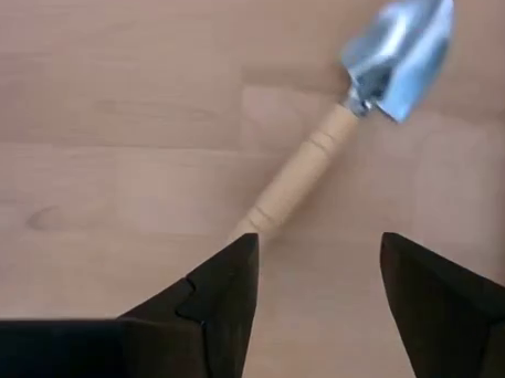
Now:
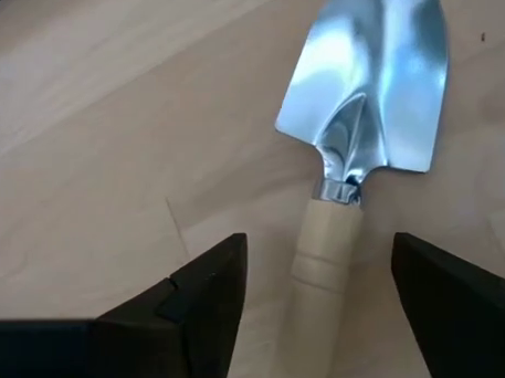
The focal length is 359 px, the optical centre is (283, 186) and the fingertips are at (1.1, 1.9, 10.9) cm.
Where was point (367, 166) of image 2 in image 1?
[374, 103]
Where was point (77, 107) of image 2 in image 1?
out of view
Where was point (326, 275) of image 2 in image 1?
[327, 147]
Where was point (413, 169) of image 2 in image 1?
[395, 118]
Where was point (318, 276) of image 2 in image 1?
[322, 145]
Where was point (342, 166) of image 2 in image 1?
[362, 94]
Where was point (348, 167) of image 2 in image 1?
[365, 97]
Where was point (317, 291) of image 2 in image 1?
[320, 151]
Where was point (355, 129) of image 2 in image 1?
[376, 81]
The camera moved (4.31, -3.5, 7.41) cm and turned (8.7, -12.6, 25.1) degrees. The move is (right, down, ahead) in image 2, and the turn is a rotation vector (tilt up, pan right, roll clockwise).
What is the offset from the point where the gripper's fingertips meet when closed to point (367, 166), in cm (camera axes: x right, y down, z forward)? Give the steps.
In image 1: (374, 103)
Lens distortion: small
With the camera's turn undone = (374, 103) rotated by (-8.7, 12.6, -25.1) degrees = (422, 104)
Shift in y = 104 - 166 = -62 px
Pixels from centre = 104 - 186 = -82 px
Depth = (focal length · move down - pixels from centre · move ahead) / shift = (359 · (-3.5) - (-82) · 7.41) / (-62) = (-1256.5 - (-607.62)) / (-62) = -648.88 / (-62) = 10.5 cm
Right of the camera = (x - centre x) · depth / focal length = (367 - 283) · 10.5 / 359 = 2.5 cm
Down from the camera = (y - centre y) · depth / focal length = (166 - 186) · 10.5 / 359 = -0.6 cm
Offset = (right, down, depth) - fingertips = (2.5, -0.6, 10.5) - (1.1, 1.9, 10.9) = (1.4, -2.5, -0.4) cm
If I closed now, would that point be between the fingertips? no
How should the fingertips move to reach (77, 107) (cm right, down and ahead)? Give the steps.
In image 1: out of view, so can't triangulate
Depth ≈ 14.2 cm
Right of the camera = (x - centre x) · depth / focal length = (77 - 283) · 14.2 / 359 = -8.1 cm
Down from the camera = (y - centre y) · depth / focal length = (107 - 186) · 14.2 / 359 = -3.1 cm
Offset = (right, down, depth) - fingertips = (-8.1, -3.1, 14.2) - (1.1, 1.9, 10.9) = (-9.2, -5.0, 3.3) cm
If I closed now, would that point be between the fingertips? no
